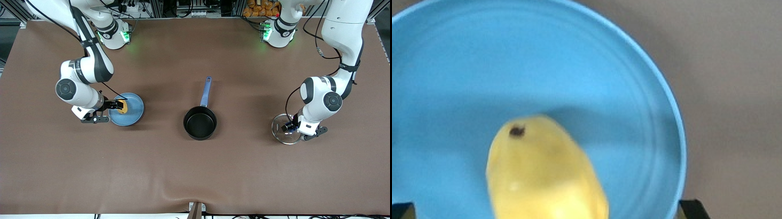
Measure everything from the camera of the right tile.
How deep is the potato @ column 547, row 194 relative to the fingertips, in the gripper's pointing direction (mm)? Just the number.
46
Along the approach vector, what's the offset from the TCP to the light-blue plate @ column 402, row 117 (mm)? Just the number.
94
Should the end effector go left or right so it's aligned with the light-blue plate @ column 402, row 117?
left
